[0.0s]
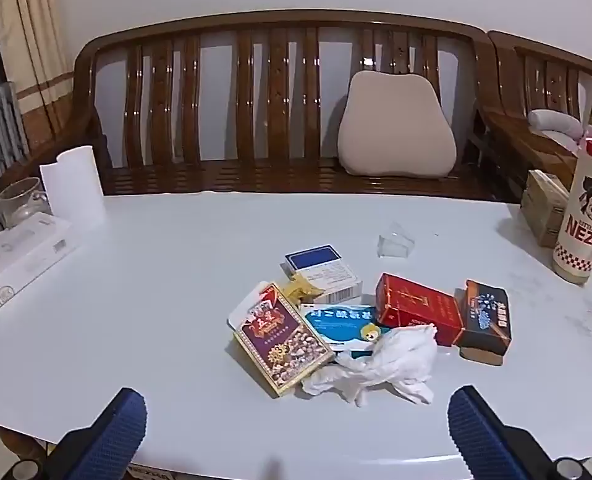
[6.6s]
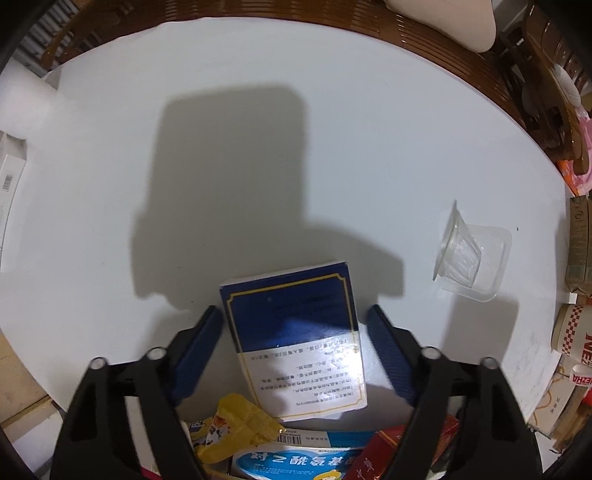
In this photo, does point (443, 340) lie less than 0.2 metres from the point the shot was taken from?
Yes.
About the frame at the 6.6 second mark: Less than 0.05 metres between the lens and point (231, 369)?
No.
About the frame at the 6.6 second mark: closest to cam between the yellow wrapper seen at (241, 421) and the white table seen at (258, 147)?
The yellow wrapper.
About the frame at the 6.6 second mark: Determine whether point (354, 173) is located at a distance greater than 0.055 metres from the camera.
Yes.
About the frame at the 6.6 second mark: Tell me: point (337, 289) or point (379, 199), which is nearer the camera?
Point (337, 289).
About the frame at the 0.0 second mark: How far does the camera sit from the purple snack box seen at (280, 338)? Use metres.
0.313 metres.
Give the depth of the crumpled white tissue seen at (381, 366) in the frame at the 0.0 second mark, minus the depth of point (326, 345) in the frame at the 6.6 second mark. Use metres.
0.171 metres.
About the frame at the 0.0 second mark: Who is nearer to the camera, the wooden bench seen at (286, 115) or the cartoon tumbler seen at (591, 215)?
The cartoon tumbler.
